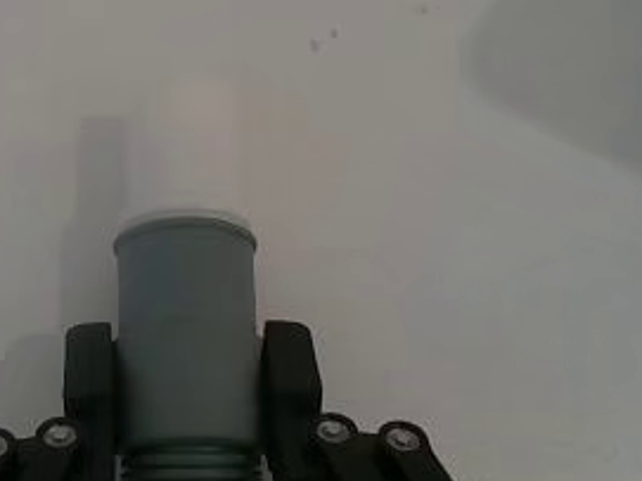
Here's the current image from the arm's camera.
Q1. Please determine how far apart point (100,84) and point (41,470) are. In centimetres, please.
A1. 9.4 centimeters

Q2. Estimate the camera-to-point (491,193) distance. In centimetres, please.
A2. 22.0 centimeters

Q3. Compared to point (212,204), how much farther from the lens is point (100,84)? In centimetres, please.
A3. 3.0 centimeters

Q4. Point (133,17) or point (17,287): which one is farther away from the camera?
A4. point (133,17)

